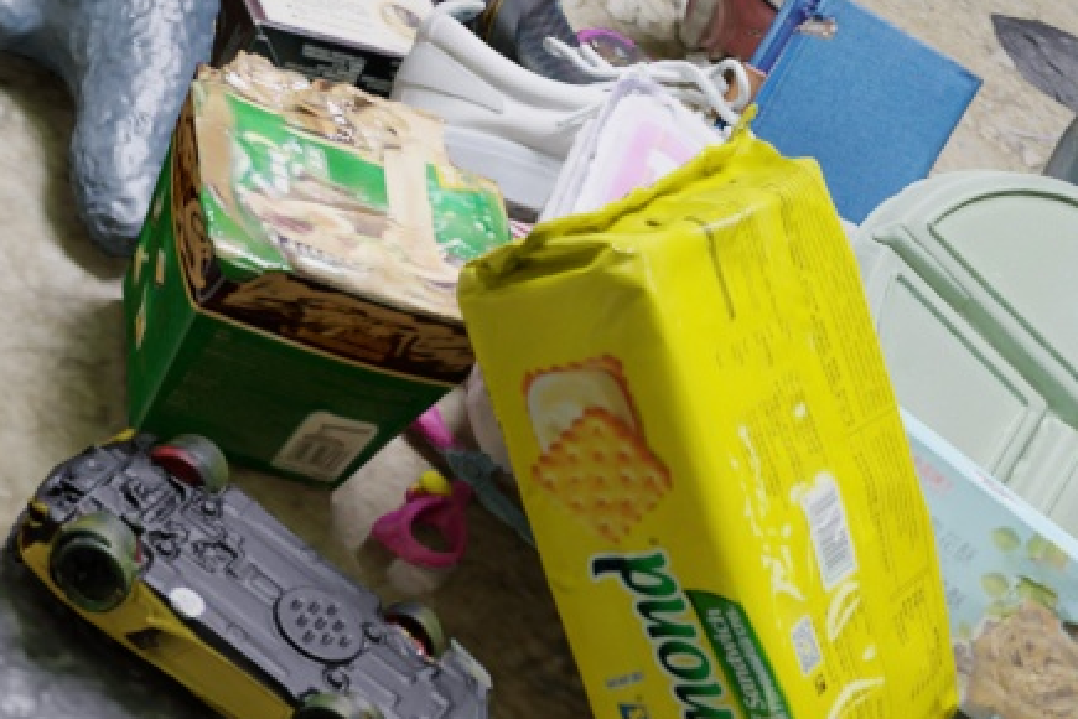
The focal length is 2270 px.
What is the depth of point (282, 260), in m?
0.718
